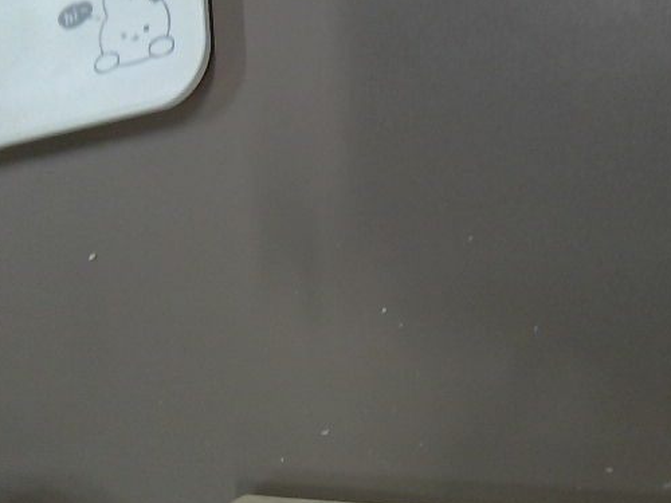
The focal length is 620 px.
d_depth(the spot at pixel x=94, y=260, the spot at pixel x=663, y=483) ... 5.2 in
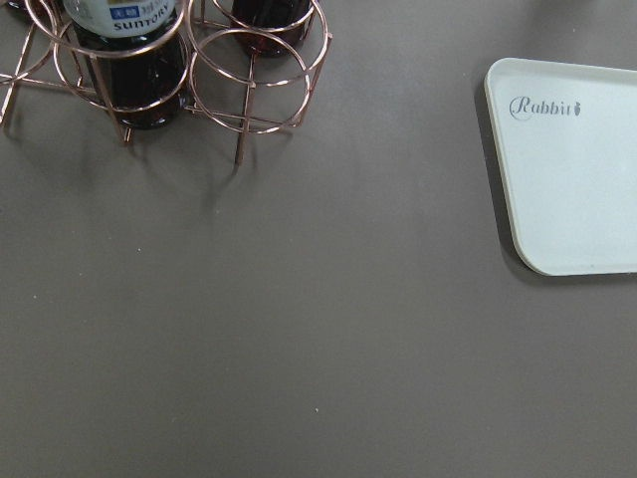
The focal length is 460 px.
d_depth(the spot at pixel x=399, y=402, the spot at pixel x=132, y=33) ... 3.7 in
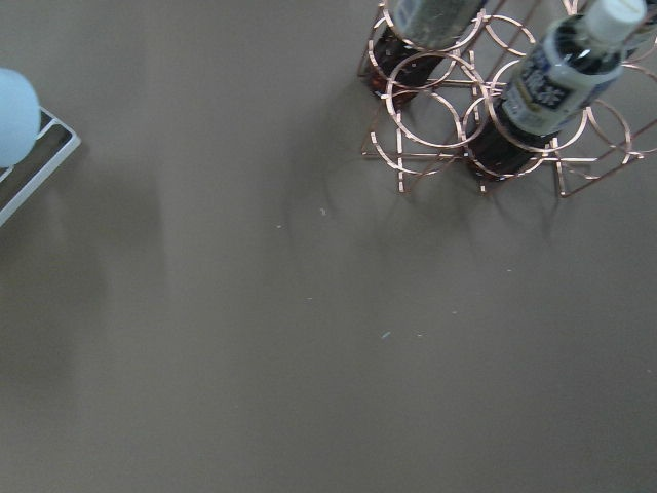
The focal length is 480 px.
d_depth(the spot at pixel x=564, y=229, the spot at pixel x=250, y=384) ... 2.9 in
